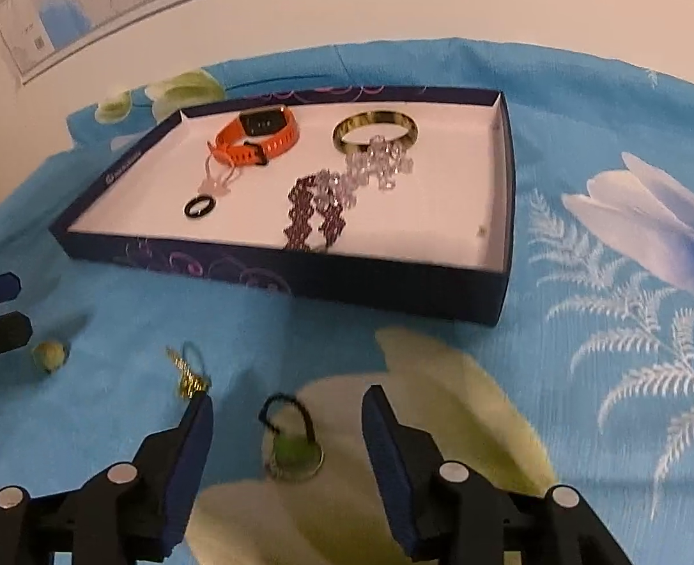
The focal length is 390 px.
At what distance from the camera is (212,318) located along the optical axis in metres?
0.18

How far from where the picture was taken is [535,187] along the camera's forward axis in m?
0.21

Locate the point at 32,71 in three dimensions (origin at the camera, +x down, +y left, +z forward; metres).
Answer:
(-0.381, 0.515, 0.437)

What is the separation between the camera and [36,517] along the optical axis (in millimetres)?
51

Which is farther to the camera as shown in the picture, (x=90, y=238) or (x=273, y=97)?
(x=273, y=97)

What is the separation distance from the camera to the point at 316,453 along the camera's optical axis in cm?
13.0

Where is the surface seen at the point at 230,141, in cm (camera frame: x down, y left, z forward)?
(-11.9, 9.4, 30.4)

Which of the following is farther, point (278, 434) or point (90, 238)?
point (90, 238)

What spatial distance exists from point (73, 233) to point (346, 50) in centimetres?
29.7

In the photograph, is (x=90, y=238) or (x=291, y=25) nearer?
(x=90, y=238)

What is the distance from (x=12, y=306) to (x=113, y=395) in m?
0.17

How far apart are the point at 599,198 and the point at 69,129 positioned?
703 millimetres

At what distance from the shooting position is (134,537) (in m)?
0.05

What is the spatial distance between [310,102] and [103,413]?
273mm

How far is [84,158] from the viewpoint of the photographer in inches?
15.59

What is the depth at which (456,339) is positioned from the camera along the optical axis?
15.4 centimetres

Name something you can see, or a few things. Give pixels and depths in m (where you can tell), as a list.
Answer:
- small yellow-green bead (49,354): 0.173 m
- black ring (198,207)
- clear bead bracelet (379,164)
- black cord (293,446)
- orange watch (257,134)
- purple bead bracelet (312,206)

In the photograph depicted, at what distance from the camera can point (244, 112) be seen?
30.1 cm
